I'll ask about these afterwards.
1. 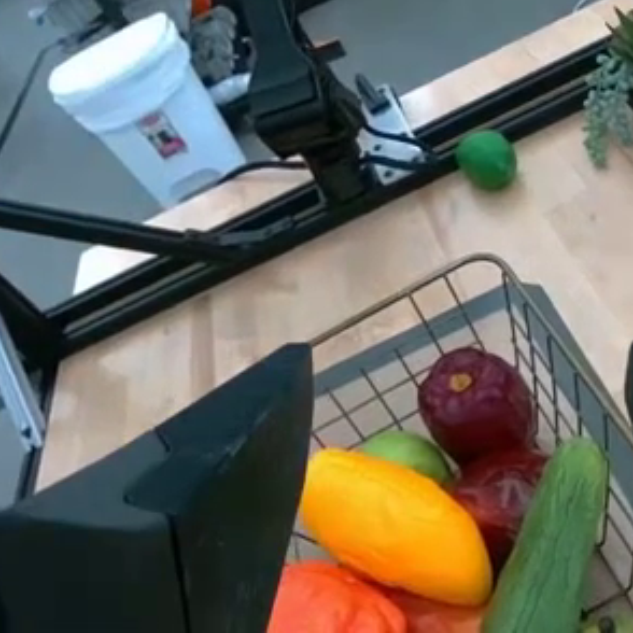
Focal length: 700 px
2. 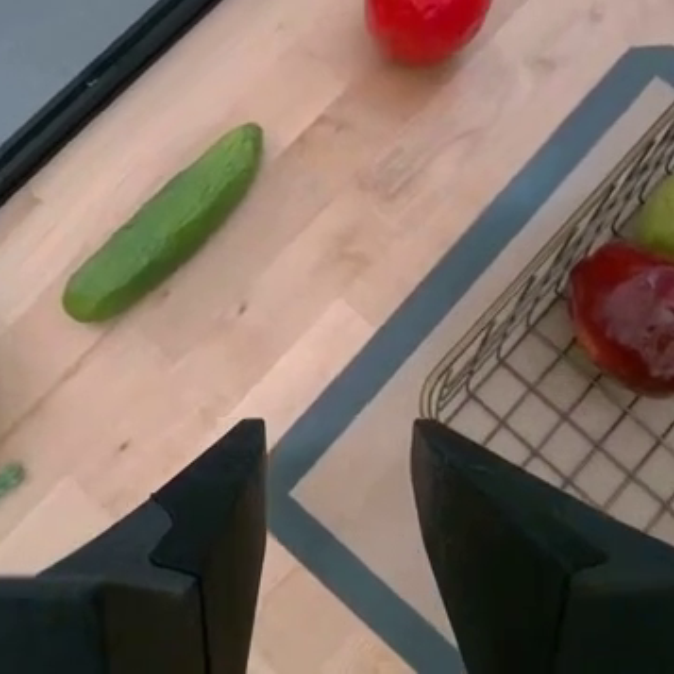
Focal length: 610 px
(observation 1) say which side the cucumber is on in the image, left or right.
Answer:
right
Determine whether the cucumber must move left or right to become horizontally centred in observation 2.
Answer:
right
